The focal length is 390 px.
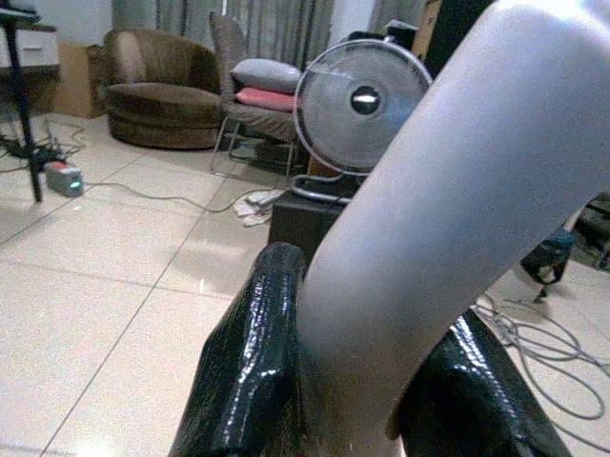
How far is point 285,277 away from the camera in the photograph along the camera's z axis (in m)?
0.067

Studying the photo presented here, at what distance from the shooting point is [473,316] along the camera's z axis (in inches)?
2.62

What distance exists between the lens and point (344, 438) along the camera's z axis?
0.209 ft

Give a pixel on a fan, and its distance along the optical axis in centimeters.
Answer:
[359,100], 109.1 centimeters

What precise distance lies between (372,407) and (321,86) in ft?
3.756

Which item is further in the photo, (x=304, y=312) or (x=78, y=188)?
(x=78, y=188)

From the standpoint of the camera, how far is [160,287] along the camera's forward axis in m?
1.077

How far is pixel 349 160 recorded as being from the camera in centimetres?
112.2

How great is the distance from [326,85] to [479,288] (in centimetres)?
113.9

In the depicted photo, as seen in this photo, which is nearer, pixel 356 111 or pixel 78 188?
pixel 356 111

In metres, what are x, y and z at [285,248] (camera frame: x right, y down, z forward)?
(-0.004, 0.005, 0.082)

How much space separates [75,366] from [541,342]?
1.255m

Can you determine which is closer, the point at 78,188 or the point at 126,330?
the point at 126,330

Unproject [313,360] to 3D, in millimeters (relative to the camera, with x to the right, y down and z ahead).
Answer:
(1, 22, 63)

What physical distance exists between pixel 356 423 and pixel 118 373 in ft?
3.001

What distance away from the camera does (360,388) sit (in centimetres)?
6.3

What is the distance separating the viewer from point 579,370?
107.3 cm

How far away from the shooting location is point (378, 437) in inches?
2.55
